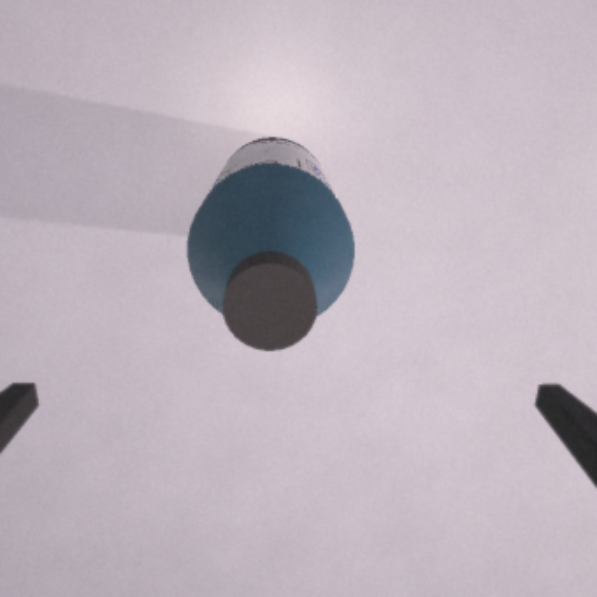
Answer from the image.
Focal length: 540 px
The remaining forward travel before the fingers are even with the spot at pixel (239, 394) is 10 inches.
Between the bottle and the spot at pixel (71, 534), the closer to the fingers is the bottle.
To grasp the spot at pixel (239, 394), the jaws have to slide left.
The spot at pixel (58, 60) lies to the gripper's left.
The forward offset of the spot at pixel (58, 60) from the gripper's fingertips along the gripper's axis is 10 inches.
